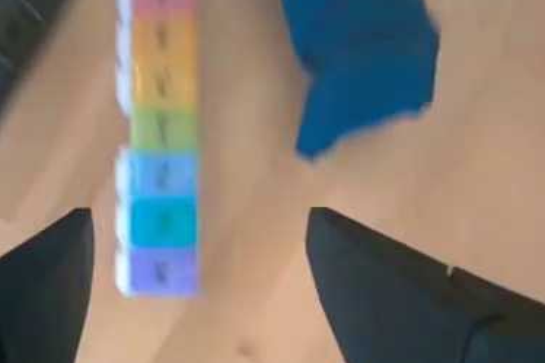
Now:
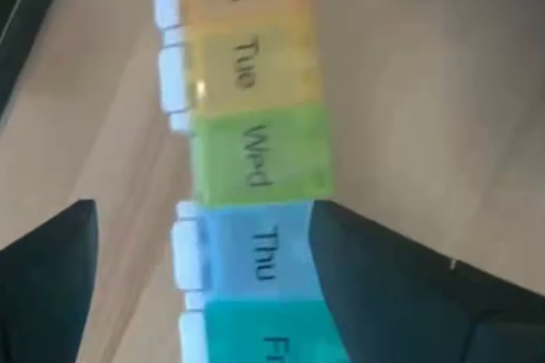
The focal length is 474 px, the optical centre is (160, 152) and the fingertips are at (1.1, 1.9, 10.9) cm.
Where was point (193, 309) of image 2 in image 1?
[125, 204]
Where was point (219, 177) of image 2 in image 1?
[143, 137]
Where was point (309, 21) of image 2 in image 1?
[195, 67]
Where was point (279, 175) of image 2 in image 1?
[172, 140]
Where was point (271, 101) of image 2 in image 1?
[173, 104]
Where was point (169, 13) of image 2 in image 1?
[126, 52]
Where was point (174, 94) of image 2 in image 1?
[124, 93]
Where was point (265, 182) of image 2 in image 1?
[165, 143]
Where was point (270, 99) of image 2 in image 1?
[172, 103]
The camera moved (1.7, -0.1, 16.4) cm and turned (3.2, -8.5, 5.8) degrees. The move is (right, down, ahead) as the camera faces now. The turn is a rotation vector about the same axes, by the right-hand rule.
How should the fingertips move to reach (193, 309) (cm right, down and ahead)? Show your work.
Match in image 1: (125, 204)
Lens distortion: small
With the camera's turn undone = (125, 204) rotated by (-3.2, 8.5, -5.8) degrees = (202, 231)
Shift in y = 231 - 309 = -78 px
Pixels from centre = 231 - 152 = 79 px
Depth = (focal length * move down - pixels from centre * move ahead) / shift = (474 * (-0.1) - 79 * 16.4) / (-78) = (-47.4 - 1295.6) / (-78) = -1343 / (-78) = 17.2 cm
Right of the camera = (x - centre x) * depth / focal length = (193 - 160) * 17.2 / 474 = 1.2 cm
Down from the camera = (y - centre y) * depth / focal length = (309 - 152) * 17.2 / 474 = 5.7 cm
From the fingertips = (right, down, depth) - fingertips = (1.2, 5.7, 17.2) - (1.1, 1.9, 10.9) = (0.1, 3.8, 6.3) cm
Between the fingers? no
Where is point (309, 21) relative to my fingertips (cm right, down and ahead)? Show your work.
Match in image 1: (195, 67)
Lens distortion: small
With the camera's turn undone = (195, 67) rotated by (-3.2, 8.5, -5.8) degrees = (259, 86)
Shift in y = 86 - 21 = 65 px
Pixels from centre = 86 - 152 = -66 px
Depth = (focal length * move down - pixels from centre * move ahead) / shift = (474 * (-0.1) - (-66) * 16.4) / 65 = (-47.4 - (-1082.4)) / 65 = 1035 / 65 = 15.9 cm
Right of the camera = (x - centre x) * depth / focal length = (309 - 160) * 15.9 / 474 = 5.0 cm
Down from the camera = (y - centre y) * depth / focal length = (21 - 152) * 15.9 / 474 = -4.4 cm
From the fingertips = (right, down, depth) - fingertips = (5.0, -4.4, 15.9) - (1.1, 1.9, 10.9) = (3.9, -6.3, 5.0) cm
Between the fingers? no
